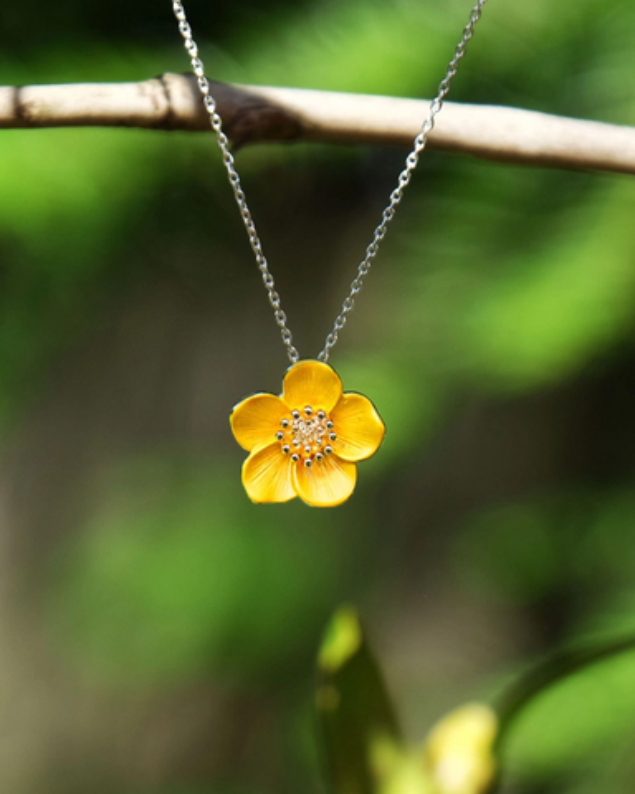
The flower petal at pixel [356, 427] sits 107 millimeters from the camera.
The yellow flower pendant has a width of 15 millimeters.
The range from the camera to the flower center is 108 millimeters.
The scene depth at the yellow flower pendant is 108 millimeters.
The flower petal at pixel [356, 427] and the flower center at pixel [306, 435] are 5 millimeters apart.
